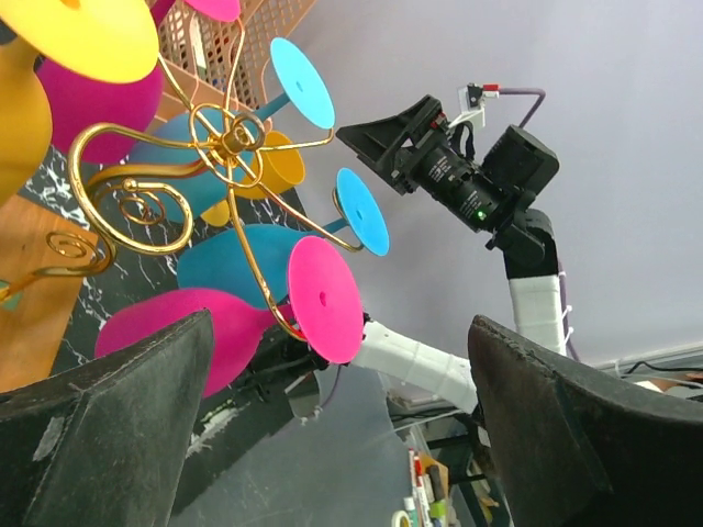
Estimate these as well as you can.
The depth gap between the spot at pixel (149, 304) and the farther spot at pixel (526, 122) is 44.4 centimeters.
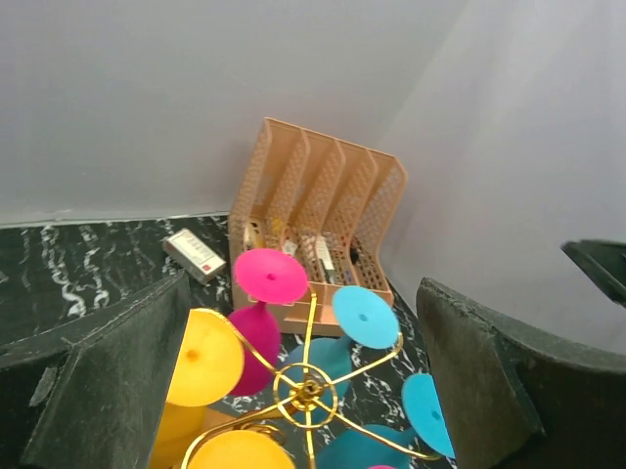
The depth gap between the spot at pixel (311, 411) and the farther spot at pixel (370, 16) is 45.7 centimeters.
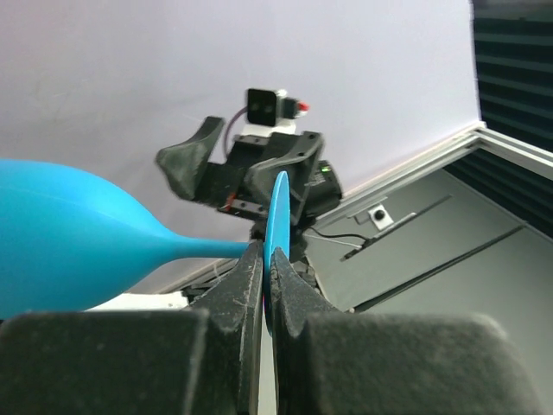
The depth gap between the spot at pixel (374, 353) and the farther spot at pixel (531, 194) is 254.6 centimeters.
